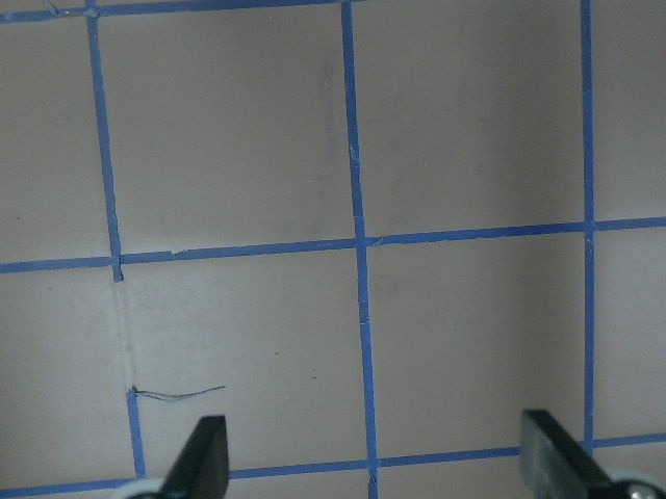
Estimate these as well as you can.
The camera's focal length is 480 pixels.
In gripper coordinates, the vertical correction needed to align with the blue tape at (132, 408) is 0.144 meters down.
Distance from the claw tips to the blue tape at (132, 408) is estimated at 0.428 meters.
